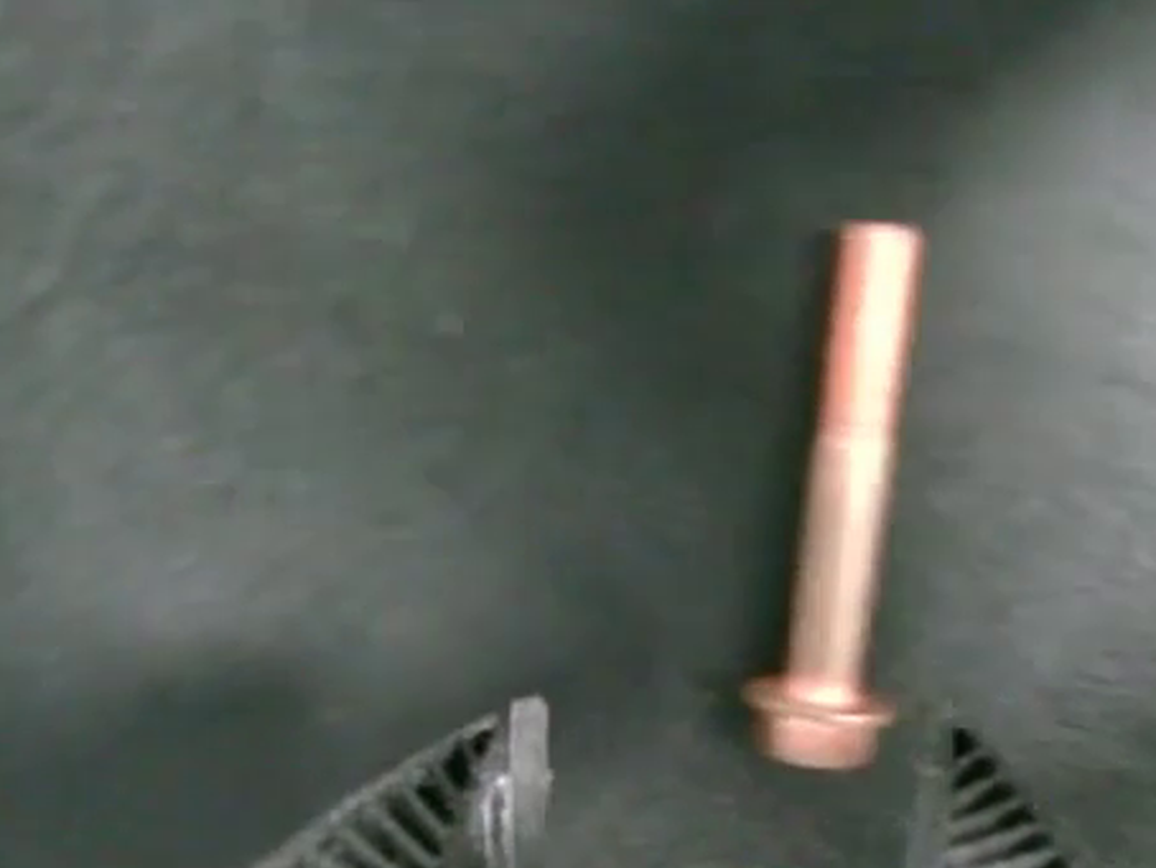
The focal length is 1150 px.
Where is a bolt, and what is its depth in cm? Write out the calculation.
Position in the image: (844, 482)
Opposite edges: (814, 768), (852, 222)
Span in the image = √((852 − 814)² + (768 − 222)²) = 547 px
Physical span ≈ 7.7 cm
Distance = focal length × physical span ÷ span in the image = 1150 × 7.7 ÷ 547 = 16.2 cm
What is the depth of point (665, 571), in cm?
17.3
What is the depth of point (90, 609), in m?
0.182
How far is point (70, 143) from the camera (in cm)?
16.6
